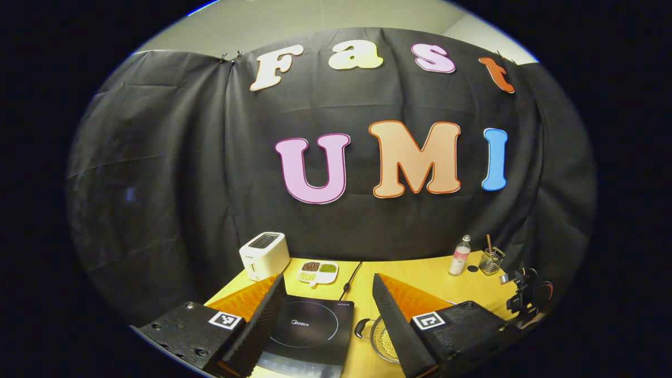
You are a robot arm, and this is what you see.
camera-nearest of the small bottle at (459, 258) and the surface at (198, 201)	The small bottle at (459, 258).
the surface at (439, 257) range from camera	66cm.
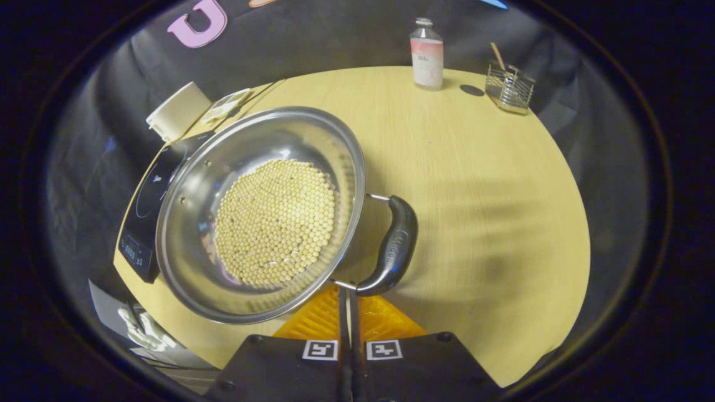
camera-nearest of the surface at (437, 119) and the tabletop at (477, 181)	The tabletop at (477, 181).
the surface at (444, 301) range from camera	16cm.
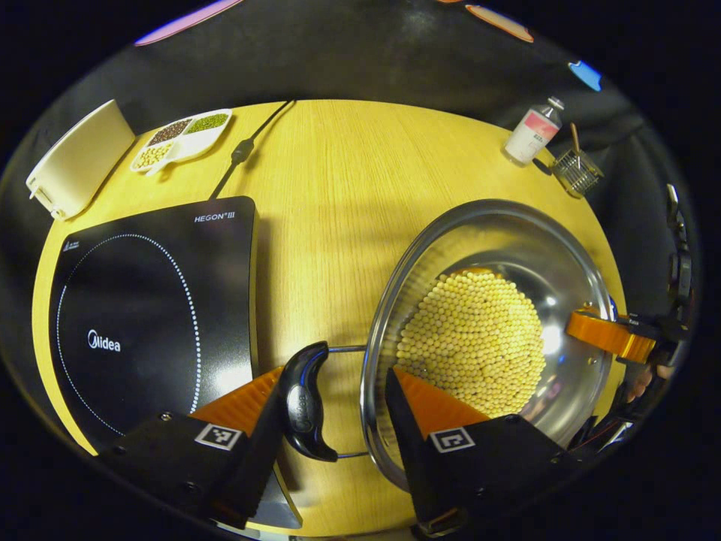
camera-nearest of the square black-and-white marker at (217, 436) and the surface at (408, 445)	The square black-and-white marker at (217, 436).
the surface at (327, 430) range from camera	14cm.
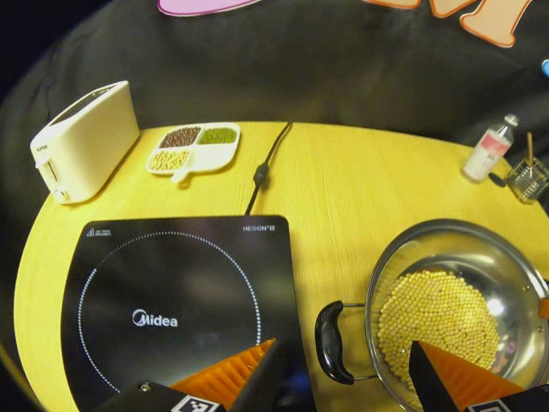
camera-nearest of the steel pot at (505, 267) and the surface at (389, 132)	The steel pot at (505, 267).
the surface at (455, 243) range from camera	23cm.
